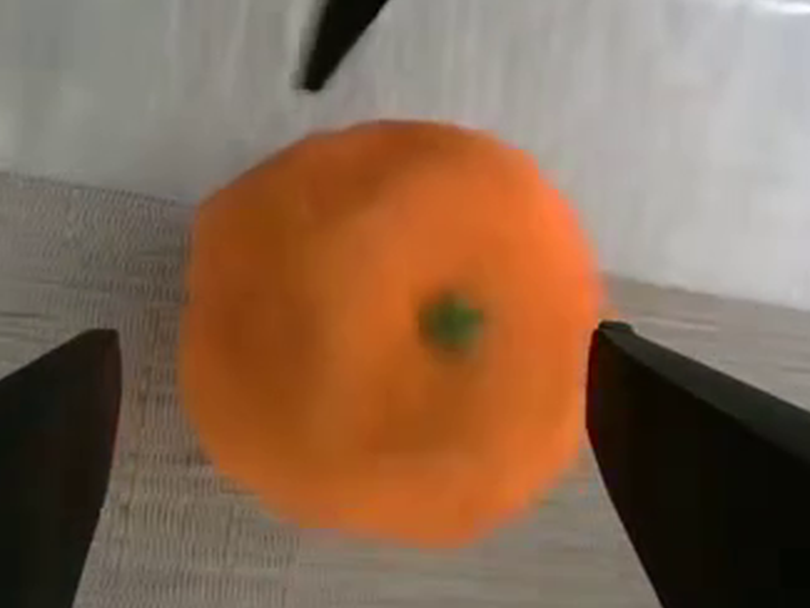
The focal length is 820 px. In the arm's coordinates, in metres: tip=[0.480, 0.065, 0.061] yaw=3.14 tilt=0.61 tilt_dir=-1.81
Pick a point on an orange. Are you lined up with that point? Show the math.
Orange: at (387, 325)
Going straight down, the gripper lands at: (355, 377)
Error right in the picture: about 0.005 m
Error up in the picture: about 0.007 m
Picture right, in the arm's axes = (cos(yaw), sin(yaw)) = (cos(3.14), sin(3.14)) = (-1.000, 0.002)
Picture up, in the arm's axes = (-sin(yaw), cos(yaw)) = (-0.002, -1.000)
Move = error right * picture right + error up * picture up = 0.005 * (-1.000, 0.002) + 0.007 * (-0.002, -1.000) = (-0.005, -0.007) m
Goal = tip + move = (0.480, 0.065) + (-0.005, -0.007) = (0.475, 0.058) m
Length of the move = sqrt((-0.005)^2 + (-0.007)^2) = 0.009 m
Lined up (within 0.02 m)? 0.009 < 0.02, so yes
